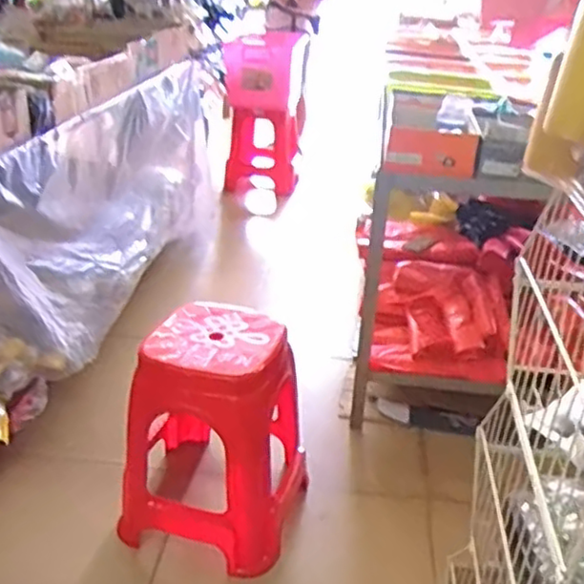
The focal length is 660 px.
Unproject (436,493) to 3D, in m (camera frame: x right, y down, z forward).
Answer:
(0.358, 0.500, 1.620)

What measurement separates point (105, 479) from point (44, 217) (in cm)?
69.3

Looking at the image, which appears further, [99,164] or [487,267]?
[99,164]

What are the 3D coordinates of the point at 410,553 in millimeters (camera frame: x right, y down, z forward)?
(274, 604, 1507)

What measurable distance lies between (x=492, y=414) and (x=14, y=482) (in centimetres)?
124.9

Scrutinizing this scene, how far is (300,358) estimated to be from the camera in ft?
9.068

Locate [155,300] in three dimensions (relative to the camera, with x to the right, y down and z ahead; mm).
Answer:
(-525, 32, 2541)

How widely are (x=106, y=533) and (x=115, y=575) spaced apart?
115 mm

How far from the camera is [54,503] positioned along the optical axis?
1.625m

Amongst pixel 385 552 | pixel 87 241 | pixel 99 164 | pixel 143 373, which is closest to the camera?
pixel 143 373

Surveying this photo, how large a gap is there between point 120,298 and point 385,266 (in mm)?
938

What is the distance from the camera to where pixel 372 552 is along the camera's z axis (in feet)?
4.991

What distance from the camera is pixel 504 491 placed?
3.254 feet

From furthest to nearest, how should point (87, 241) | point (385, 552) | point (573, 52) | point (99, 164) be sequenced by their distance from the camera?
1. point (99, 164)
2. point (87, 241)
3. point (385, 552)
4. point (573, 52)

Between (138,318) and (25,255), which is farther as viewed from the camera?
(138,318)

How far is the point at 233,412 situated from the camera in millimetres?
1347

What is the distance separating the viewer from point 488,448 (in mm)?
1007

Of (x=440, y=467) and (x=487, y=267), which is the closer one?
(x=440, y=467)

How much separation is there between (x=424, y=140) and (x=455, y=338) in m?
0.631

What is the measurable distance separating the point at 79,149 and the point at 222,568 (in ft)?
4.989

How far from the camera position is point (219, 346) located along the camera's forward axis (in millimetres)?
1393

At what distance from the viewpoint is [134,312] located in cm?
250.0

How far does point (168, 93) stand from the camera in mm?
2720
